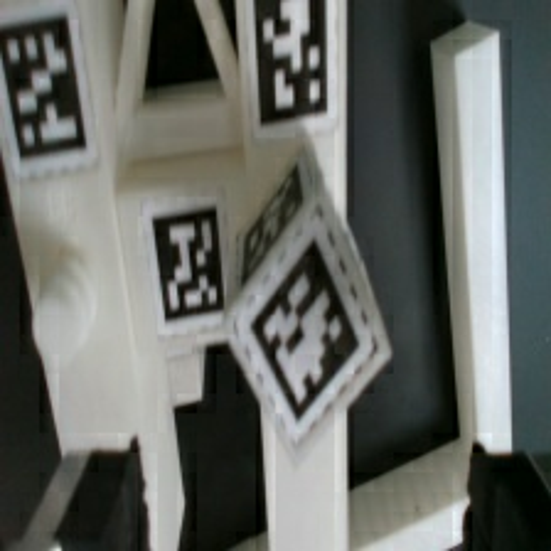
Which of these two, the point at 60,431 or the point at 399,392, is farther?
the point at 399,392

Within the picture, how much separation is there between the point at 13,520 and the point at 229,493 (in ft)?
0.489

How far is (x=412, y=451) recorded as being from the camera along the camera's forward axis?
0.268m

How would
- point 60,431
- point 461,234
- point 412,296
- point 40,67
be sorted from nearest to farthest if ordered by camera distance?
point 40,67
point 60,431
point 461,234
point 412,296

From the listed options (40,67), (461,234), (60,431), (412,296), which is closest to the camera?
(40,67)

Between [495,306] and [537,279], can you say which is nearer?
[495,306]

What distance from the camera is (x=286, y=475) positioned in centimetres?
13.9

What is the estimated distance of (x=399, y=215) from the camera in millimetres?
229

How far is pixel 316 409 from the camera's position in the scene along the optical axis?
9.8 cm

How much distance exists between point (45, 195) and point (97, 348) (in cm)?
3.0

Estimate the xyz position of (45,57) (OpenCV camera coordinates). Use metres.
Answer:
(-0.063, -0.032, 0.105)

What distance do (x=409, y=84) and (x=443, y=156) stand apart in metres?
0.029

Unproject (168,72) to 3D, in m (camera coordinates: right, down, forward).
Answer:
(-0.058, -0.059, 0.204)

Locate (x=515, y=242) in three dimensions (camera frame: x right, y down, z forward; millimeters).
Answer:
(143, -10, 237)

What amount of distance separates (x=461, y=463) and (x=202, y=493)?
174 millimetres

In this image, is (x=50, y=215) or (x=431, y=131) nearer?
(x=50, y=215)

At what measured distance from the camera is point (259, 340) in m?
0.093

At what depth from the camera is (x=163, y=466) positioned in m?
0.152

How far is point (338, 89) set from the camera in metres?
0.110

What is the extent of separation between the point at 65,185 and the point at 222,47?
0.166 feet

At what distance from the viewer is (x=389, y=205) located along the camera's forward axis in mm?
228

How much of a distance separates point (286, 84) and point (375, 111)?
0.389 feet

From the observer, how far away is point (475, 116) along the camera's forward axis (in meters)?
0.185
